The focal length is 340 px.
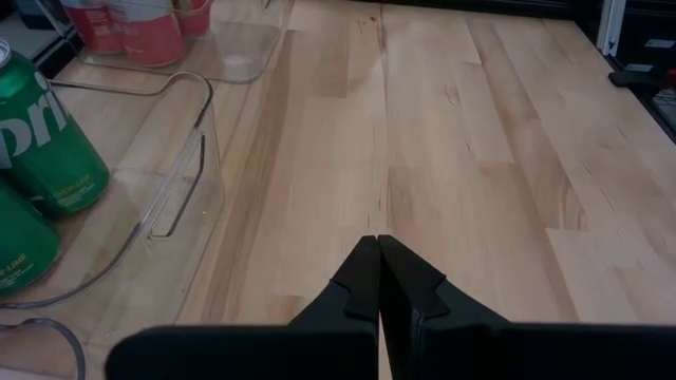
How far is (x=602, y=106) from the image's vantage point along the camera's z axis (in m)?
0.430

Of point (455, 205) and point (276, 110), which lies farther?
point (276, 110)

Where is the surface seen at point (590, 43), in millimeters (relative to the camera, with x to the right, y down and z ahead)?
(396, -237, 535)

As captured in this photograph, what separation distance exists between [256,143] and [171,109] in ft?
0.359

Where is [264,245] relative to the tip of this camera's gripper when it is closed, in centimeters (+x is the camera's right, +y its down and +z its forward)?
(-7.2, 2.3, 16.9)

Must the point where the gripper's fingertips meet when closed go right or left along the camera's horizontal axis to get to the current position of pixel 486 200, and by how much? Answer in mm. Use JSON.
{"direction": "right", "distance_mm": 128}

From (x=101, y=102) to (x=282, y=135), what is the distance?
206 millimetres

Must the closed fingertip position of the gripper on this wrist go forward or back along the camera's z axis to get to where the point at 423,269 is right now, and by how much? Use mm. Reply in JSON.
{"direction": "back", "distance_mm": 31}

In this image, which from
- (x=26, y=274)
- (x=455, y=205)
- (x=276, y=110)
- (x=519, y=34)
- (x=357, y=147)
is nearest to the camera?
(x=26, y=274)

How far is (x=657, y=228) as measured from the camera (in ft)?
1.031

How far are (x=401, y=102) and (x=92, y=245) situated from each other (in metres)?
0.338

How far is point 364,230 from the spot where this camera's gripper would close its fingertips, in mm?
184

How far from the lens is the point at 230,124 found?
14.37 inches

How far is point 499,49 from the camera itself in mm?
504

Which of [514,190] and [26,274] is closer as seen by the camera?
[26,274]

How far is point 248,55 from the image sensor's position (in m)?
0.448

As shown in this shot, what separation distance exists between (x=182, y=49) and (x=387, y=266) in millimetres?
445

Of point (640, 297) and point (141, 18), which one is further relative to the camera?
point (141, 18)

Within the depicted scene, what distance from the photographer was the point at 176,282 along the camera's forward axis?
0.254 meters

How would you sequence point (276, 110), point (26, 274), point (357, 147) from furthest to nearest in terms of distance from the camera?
point (276, 110)
point (357, 147)
point (26, 274)

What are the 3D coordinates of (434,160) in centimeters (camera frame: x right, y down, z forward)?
(9.6, -3.3, 35.0)

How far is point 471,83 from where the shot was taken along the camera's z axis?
0.442m

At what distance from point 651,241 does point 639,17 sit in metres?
0.475

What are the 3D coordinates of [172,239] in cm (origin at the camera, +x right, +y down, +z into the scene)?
(-13.6, 3.7, 27.6)

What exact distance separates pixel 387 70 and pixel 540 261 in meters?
0.293

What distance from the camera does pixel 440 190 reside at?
326 millimetres

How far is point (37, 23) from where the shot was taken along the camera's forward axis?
0.440m
